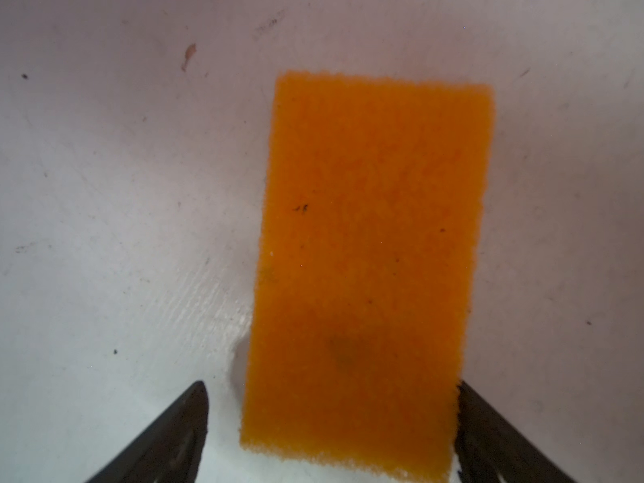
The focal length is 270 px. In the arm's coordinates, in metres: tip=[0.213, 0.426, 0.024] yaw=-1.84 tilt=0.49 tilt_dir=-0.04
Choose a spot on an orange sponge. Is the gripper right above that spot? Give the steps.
Orange sponge: at (380, 148)
Going straight down, the gripper lands at: (320, 394)
Offset right in the image ≈ 0.020 m
Offset up in the image ≈ 0.077 m
Image right, in the arm's axes = (cos(yaw), sin(yaw)) = (cos(-1.84), sin(-1.84)) = (-0.266, -0.964)
Image up, in the arm's axes = (-sin(yaw), cos(yaw)) = (0.964, -0.266)
Move = offset right * image right + offset up * image up = 0.020 * (-0.266, -0.964) + 0.077 * (0.964, -0.266) = (0.069, -0.040) m
New position = tip + move = (0.213, 0.426) + (0.069, -0.040) = (0.282, 0.386) m
Length of the move = sqrt(0.069^2 + (-0.040)^2) = 0.080 m
Lined up (within 0.02 m)? 0.080 >= 0.02, so no
